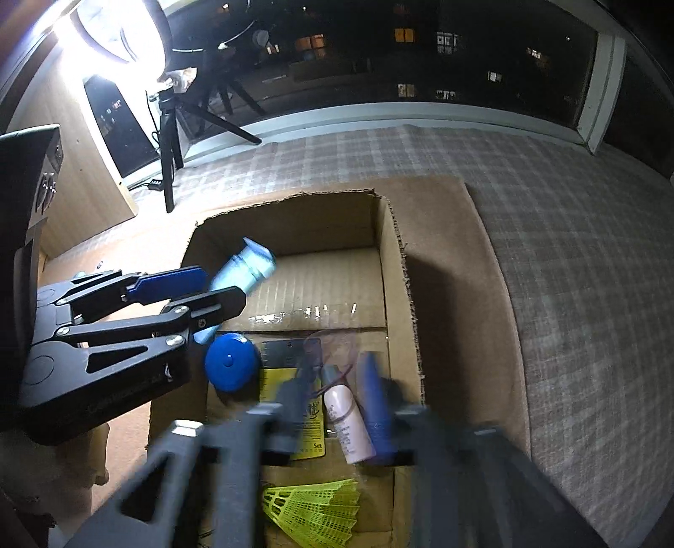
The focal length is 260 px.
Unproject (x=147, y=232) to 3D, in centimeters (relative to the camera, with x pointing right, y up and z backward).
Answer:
(-30.0, 9.6, -32.2)

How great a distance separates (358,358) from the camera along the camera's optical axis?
7.46 inches

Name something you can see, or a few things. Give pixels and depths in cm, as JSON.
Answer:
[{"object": "yellow card", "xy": [314, 426], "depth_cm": 16.7}]

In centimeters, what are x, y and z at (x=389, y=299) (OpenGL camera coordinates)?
(3.8, -0.4, -19.2)

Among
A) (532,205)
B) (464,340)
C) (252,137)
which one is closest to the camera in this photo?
(464,340)

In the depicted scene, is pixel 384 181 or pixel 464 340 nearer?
pixel 464 340

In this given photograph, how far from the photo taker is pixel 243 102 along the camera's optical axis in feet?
1.217

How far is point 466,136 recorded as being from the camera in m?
0.322

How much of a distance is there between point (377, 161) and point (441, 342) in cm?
24.4

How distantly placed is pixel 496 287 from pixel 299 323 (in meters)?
0.175

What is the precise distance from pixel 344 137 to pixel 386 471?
414mm

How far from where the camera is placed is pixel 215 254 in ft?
0.742

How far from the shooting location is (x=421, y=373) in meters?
0.122

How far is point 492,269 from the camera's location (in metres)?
0.210

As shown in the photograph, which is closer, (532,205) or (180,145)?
(532,205)

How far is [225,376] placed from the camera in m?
0.185

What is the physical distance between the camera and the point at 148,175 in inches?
16.28

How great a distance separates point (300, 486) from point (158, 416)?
108 mm
